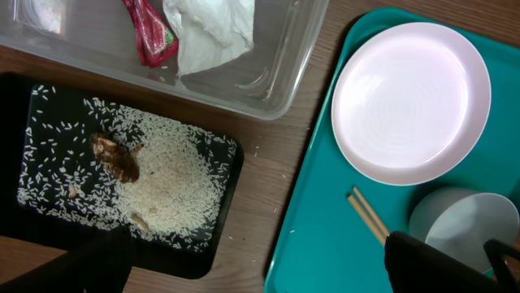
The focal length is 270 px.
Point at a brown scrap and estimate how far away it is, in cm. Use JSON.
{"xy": [118, 159], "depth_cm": 30.5}
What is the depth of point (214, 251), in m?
0.345
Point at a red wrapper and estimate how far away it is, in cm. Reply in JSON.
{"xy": [158, 41], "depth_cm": 27.6}
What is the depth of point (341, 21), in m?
0.302
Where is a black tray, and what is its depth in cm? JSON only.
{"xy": [36, 228], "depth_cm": 33.1}
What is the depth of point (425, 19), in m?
0.299
